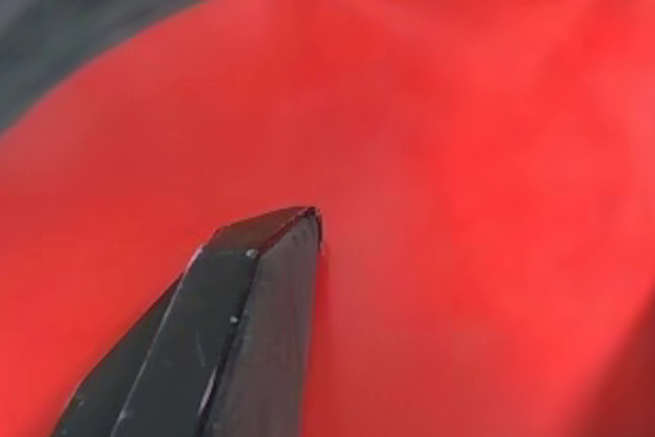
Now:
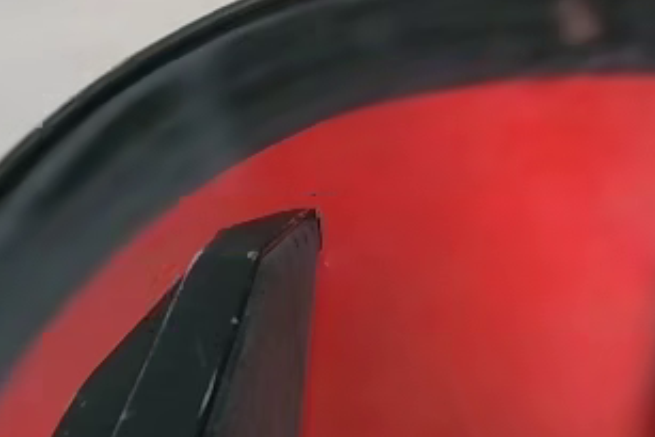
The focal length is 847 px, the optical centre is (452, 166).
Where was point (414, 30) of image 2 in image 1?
out of view
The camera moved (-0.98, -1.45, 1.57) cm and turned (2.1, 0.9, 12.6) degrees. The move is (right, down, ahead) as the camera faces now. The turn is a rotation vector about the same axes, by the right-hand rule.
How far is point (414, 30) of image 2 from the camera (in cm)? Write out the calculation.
Match in image 1: out of view, so can't triangulate
Depth ~ 12.6 cm
